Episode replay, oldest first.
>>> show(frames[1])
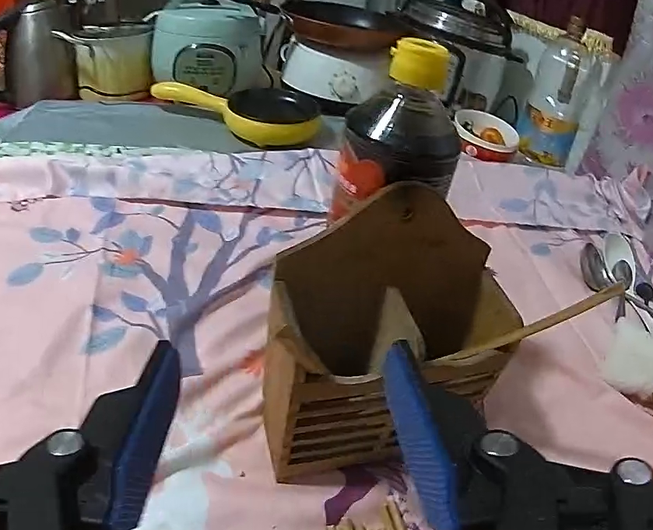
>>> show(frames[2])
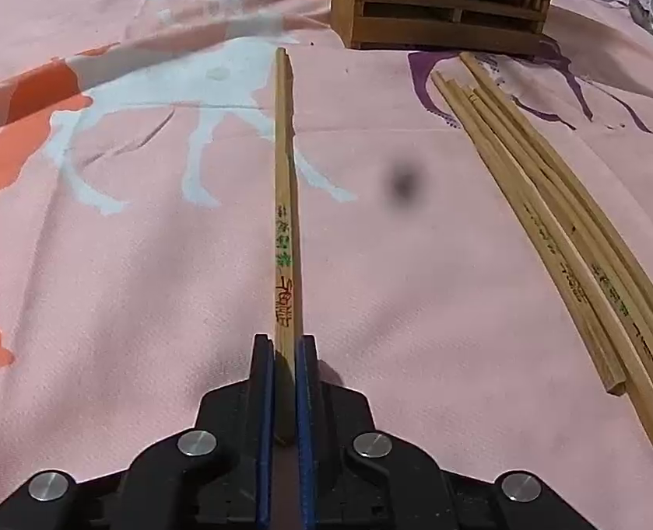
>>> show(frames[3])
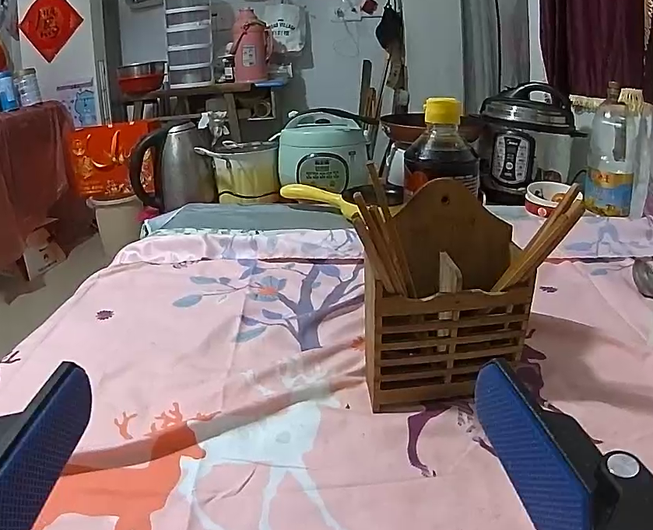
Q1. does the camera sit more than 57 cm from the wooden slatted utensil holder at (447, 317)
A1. no

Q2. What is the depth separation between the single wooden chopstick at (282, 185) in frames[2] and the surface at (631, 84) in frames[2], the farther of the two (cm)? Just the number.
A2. 11.9

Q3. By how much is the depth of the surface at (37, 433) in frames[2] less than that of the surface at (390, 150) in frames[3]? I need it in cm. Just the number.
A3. 103.3

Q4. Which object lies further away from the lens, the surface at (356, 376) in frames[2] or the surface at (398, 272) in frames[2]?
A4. surface at (398, 272) in frames[2]

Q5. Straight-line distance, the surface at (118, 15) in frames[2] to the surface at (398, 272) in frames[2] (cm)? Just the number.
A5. 28.1

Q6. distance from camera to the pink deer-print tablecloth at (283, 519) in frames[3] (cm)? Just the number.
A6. 31.4

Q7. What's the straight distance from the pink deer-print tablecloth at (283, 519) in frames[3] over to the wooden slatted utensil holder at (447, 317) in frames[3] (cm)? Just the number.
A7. 21.1

